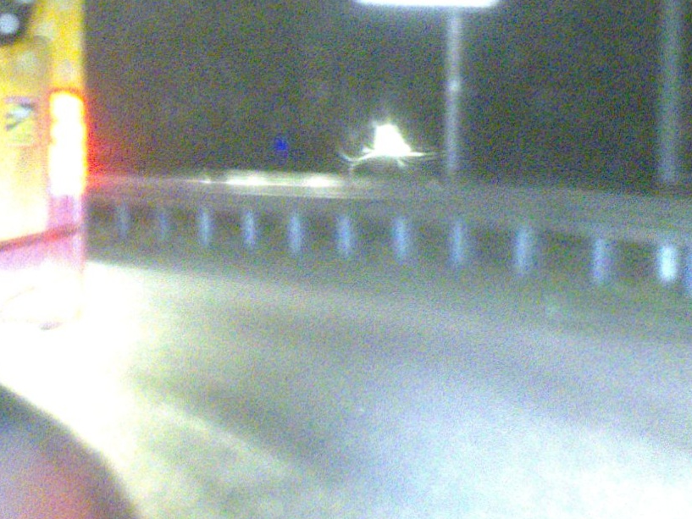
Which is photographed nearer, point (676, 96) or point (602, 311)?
point (602, 311)

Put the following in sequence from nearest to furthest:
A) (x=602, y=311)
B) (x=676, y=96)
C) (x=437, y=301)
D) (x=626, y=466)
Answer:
(x=626, y=466) < (x=602, y=311) < (x=437, y=301) < (x=676, y=96)

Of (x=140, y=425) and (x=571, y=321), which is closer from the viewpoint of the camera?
(x=140, y=425)

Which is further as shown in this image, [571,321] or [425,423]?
[571,321]

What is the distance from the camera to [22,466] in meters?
13.6

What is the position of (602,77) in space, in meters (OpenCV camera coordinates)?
(2.27, -1.61, 25.84)

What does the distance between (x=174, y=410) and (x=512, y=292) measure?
6.71 meters

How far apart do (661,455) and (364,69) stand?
520 inches

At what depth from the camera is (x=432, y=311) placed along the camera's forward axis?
20713 mm

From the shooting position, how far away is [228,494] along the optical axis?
11200 millimetres

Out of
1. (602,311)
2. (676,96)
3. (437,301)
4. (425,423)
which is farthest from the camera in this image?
(676,96)

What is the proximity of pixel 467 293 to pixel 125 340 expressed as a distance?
24.7ft

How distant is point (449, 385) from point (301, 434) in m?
2.28

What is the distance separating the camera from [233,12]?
25.6 m

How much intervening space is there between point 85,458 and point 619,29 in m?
12.9

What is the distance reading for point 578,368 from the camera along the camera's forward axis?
16547 millimetres

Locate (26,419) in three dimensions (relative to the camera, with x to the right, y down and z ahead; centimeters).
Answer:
(-150, 75, 1365)

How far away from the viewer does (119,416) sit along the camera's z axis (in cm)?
1391

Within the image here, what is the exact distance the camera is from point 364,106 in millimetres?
25601

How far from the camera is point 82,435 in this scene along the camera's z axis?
13.4m

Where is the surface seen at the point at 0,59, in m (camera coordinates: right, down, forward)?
(-1.60, -0.92, 13.41)

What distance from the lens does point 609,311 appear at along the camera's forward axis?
1910cm

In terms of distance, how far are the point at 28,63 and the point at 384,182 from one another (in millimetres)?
12451
